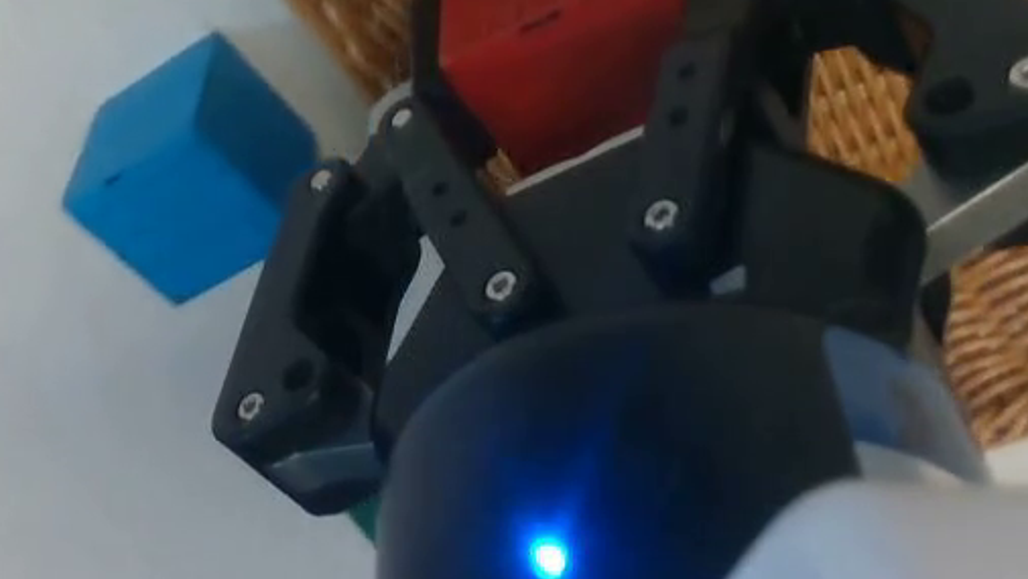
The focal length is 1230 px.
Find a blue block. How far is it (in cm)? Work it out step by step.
Position in the image: (191, 157)
Edge pixels: (114, 250), (273, 90)
Size in pixels = √((273 - 114)² + (250 - 90)²) = 226 px
Physical size ≈ 6.7 cm
Distance from the camera = focal length · physical size / size in pixels = 1230 · 6.7 / 226 = 36.5 cm
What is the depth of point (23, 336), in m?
0.45
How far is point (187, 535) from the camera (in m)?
0.52
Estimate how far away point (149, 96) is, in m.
0.36
